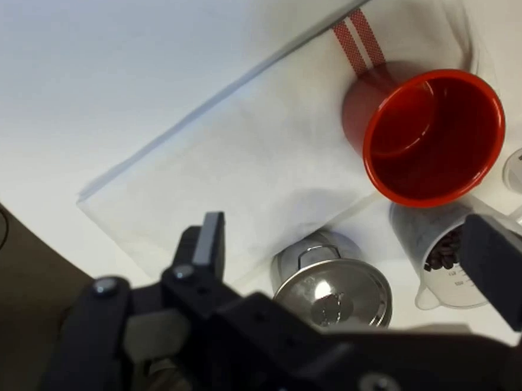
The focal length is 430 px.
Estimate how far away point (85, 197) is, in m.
0.366
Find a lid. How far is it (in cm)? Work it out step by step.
Position in the image: (337, 291)
Endpoints: (276, 292), (390, 292)
Span in pixels = 390 − 276 = 114 px
True span ≈ 9.4 cm
Distance = focal length × true span / span in pixels = 430 × 9.4 / 114 = 35.5 cm
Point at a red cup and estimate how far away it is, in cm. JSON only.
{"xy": [423, 125], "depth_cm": 35.0}
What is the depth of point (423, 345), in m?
0.093
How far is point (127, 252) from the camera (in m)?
0.391
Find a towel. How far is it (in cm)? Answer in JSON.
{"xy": [257, 161], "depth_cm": 36.2}
